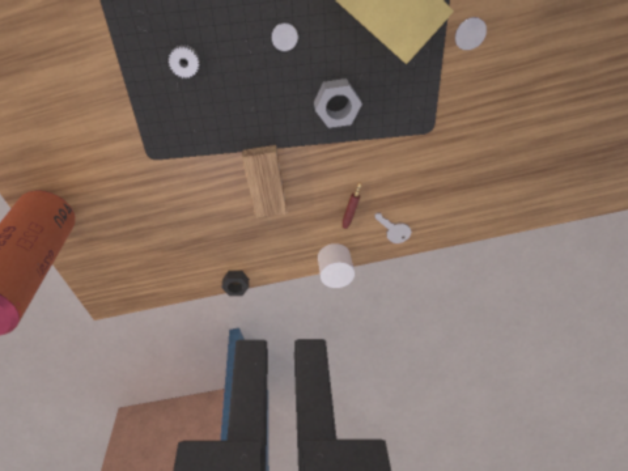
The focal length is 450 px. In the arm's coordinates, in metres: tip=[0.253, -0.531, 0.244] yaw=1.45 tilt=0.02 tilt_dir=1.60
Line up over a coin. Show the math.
Coin: at (284, 37)
Going straight down, the gripper lands at: (270, 67)
Gap right in the picture: about 0.010 m
Gap up in the picture: about 0.023 m
Picture right, in the arm's axes = (cos(yaw), sin(yaw)) = (cos(1.45), sin(1.45)) = (0.121, 0.993)
Picture up, in the arm's axes = (-sin(yaw), cos(yaw)) = (-0.993, 0.121)
Move = gap right * picture right + gap up * picture up = 0.010 * (0.121, 0.993) + 0.023 * (-0.993, 0.121) = (-0.022, 0.013) m
Target = tip + move = (0.253, -0.531) + (-0.022, 0.013) = (0.231, -0.518) m
Length of the move = sqrt((-0.022)^2 + 0.013^2) = 0.026 m
Already lined up (within 0.02 m)? 0.026 >= 0.02, so no
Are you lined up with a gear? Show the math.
Gear: at (187, 55)
Going straight down, the gripper lands at: (270, 67)
Gap right in the picture: about -0.063 m
Gap up in the picture: about 0.013 m
Picture right, in the arm's axes = (cos(yaw), sin(yaw)) = (cos(1.45), sin(1.45)) = (0.121, 0.993)
Picture up, in the arm's axes = (-sin(yaw), cos(yaw)) = (-0.993, 0.121)
Move = gap right * picture right + gap up * picture up = -0.063 * (0.121, 0.993) + 0.013 * (-0.993, 0.121) = (-0.021, -0.061) m
Target = tip + move = (0.253, -0.531) + (-0.021, -0.061) = (0.232, -0.592) m
Length of the move = sqrt((-0.021)^2 + (-0.061)^2) = 0.065 m
Lined up (within 0.02 m)? 0.065 >= 0.02, so no
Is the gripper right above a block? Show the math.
Block: at (264, 181)
Going straight down, the gripper lands at: (270, 67)
Gap right in the picture: about -0.008 m
Gap up in the picture: about -0.094 m
Picture right, in the arm's axes = (cos(yaw), sin(yaw)) = (cos(1.45), sin(1.45)) = (0.121, 0.993)
Picture up, in the arm's axes = (-sin(yaw), cos(yaw)) = (-0.993, 0.121)
Move = gap right * picture right + gap up * picture up = -0.008 * (0.121, 0.993) + (-0.094) * (-0.993, 0.121) = (0.092, -0.019) m
Target = tip + move = (0.253, -0.531) + (0.092, -0.019) = (0.345, -0.550) m
Length of the move = sqrt(0.092^2 + (-0.019)^2) = 0.094 m
Lined up (within 0.02 m)? 0.094 >= 0.02, so no
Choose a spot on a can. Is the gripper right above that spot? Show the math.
Can: at (9, 266)
Going straight down, the gripper lands at: (270, 67)
Gap right in the picture: about -0.199 m
Gap up in the picture: about -0.112 m
Picture right, in the arm's axes = (cos(yaw), sin(yaw)) = (cos(1.45), sin(1.45)) = (0.121, 0.993)
Picture up, in the arm's axes = (-sin(yaw), cos(yaw)) = (-0.993, 0.121)
Move = gap right * picture right + gap up * picture up = -0.199 * (0.121, 0.993) + (-0.112) * (-0.993, 0.121) = (0.087, -0.211) m
Target = tip + move = (0.253, -0.531) + (0.087, -0.211) = (0.340, -0.742) m
Length of the move = sqrt(0.087^2 + (-0.211)^2) = 0.228 m
Lined up (within 0.02 m)? 0.228 >= 0.02, so no
